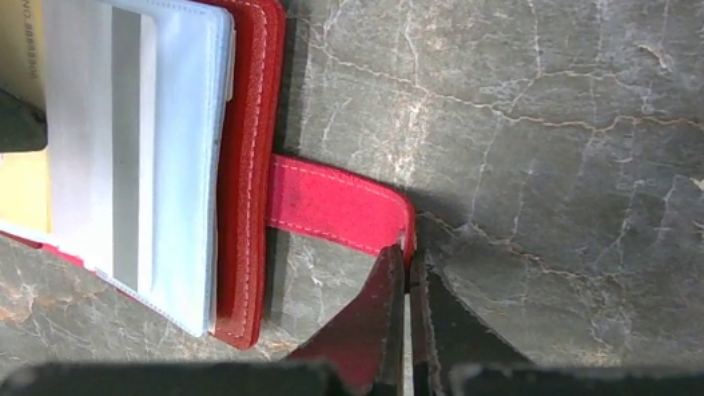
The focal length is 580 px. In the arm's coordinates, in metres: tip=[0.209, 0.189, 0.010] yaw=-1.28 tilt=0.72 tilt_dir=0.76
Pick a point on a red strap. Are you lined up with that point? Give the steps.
Red strap: pixel (329, 205)
Going straight down, the gripper lands at: (418, 249)
Offset right in the image ≈ -0.025 m
Offset up in the image ≈ 0.011 m
Image right, in the arm's axes = (cos(yaw), sin(yaw)) = (cos(-1.28), sin(-1.28)) = (0.287, -0.958)
Image up, in the arm's axes = (-sin(yaw), cos(yaw)) = (0.958, 0.287)
Move = offset right · image right + offset up · image up = -0.025 · (0.287, -0.958) + 0.011 · (0.958, 0.287) = (0.003, 0.027) m
Goal = tip + move = (0.209, 0.189) + (0.003, 0.027) = (0.212, 0.216) m
Distance to move = √(0.003² + 0.027²) = 0.027 m
Lined up (within 0.02 m)? 0.027 ≥ 0.02, so no
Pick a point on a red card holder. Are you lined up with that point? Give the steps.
Red card holder: pixel (286, 191)
Going straight down, the gripper lands at: (418, 249)
Offset right in the image ≈ -0.039 m
Offset up in the image ≈ 0.014 m
Image right, in the arm's axes = (cos(yaw), sin(yaw)) = (cos(-1.28), sin(-1.28)) = (0.287, -0.958)
Image up, in the arm's axes = (-sin(yaw), cos(yaw)) = (0.958, 0.287)
Move = offset right · image right + offset up · image up = -0.039 · (0.287, -0.958) + 0.014 · (0.958, 0.287) = (0.002, 0.041) m
Goal = tip + move = (0.209, 0.189) + (0.002, 0.041) = (0.211, 0.230) m
Distance to move = √(0.002² + 0.041²) = 0.041 m
Lined up (within 0.02 m)? 0.041 ≥ 0.02, so no
